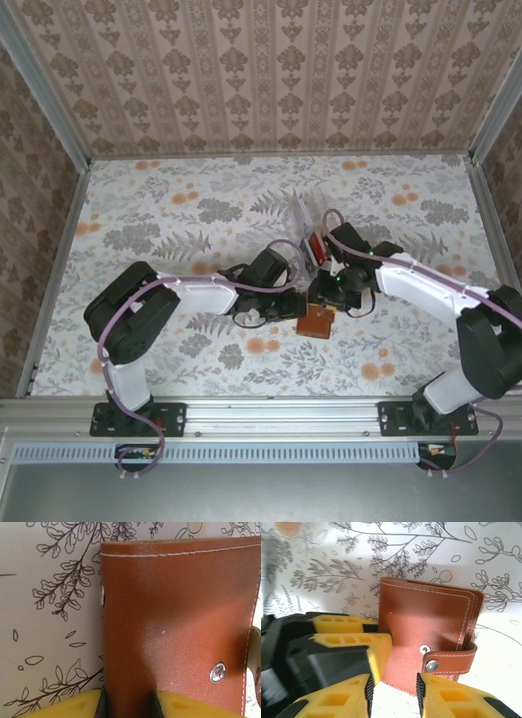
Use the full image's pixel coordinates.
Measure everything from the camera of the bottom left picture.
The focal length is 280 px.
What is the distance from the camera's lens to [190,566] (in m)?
0.084

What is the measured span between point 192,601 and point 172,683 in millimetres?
29

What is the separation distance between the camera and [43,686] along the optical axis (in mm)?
84

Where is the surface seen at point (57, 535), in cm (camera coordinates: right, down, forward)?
(-2.0, -2.3, 7.4)

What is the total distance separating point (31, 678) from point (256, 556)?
0.302 feet

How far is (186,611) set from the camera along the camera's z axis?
0.294ft

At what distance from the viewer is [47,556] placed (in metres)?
0.074

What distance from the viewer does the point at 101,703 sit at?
83 mm

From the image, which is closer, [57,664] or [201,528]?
[57,664]

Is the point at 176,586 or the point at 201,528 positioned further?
the point at 201,528

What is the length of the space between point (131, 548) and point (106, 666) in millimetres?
36

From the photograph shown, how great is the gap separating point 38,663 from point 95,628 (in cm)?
2.1

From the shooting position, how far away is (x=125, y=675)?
84 millimetres

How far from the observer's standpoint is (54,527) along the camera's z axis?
7.3cm

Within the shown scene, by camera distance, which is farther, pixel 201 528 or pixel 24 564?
pixel 201 528

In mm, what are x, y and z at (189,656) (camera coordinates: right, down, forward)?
(20, 12, 98)

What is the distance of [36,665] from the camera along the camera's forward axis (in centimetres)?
8.1
